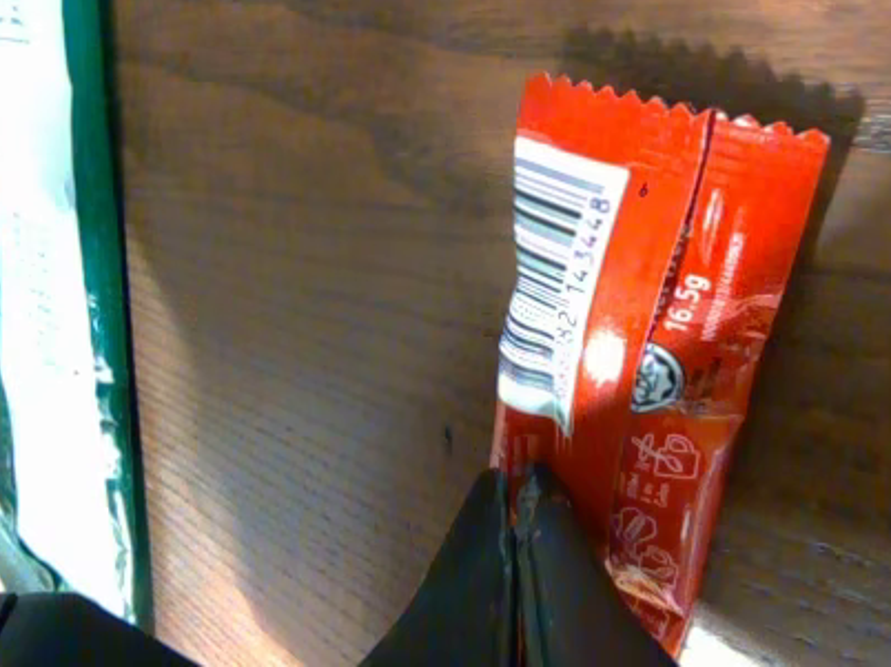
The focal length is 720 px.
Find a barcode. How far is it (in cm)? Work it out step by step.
Position in the image: (568, 182)
Opposite edges: (515, 407), (572, 154)
Size in pixels = √((572 - 515)² + (407 - 154)²) = 259 px
Real size ≈ 3.2 cm
Depth = focal length × real size / size in pixels = 720 × 3.2 / 259 = 8.9 cm
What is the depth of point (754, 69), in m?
0.074
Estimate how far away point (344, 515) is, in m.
0.133
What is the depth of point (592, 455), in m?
0.086
